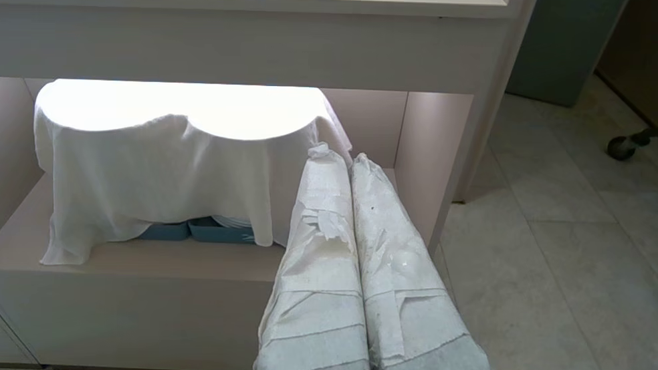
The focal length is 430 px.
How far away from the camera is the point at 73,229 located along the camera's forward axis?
801 mm

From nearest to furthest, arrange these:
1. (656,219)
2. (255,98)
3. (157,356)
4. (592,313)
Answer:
1. (255,98)
2. (157,356)
3. (592,313)
4. (656,219)

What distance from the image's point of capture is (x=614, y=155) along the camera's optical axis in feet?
6.000

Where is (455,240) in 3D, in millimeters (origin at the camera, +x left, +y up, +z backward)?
(-415, -182, -1436)

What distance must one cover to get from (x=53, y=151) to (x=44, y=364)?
65.3 cm

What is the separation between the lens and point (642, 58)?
2101 millimetres

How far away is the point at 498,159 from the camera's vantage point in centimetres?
176.2

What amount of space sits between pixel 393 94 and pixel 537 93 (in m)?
1.505

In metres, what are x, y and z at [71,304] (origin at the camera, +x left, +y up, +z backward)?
(0.531, -0.247, -0.857)

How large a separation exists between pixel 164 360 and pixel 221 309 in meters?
0.278

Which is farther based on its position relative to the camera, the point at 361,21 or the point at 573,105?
the point at 573,105

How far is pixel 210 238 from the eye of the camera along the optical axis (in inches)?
33.84

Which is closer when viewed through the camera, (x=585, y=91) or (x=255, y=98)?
(x=255, y=98)

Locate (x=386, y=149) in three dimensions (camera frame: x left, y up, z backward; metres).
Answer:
(-0.138, 0.086, -1.058)

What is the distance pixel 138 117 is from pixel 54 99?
172mm

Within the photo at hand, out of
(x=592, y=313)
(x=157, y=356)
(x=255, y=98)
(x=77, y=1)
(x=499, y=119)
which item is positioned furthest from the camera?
(x=499, y=119)

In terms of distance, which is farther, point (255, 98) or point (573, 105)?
point (573, 105)

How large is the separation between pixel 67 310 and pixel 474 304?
3.433ft

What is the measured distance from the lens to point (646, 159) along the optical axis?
182.0 centimetres

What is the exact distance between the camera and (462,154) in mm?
615

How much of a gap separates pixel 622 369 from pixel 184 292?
1.147 m

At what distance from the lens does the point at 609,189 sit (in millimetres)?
1678

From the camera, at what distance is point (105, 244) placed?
83.9 centimetres
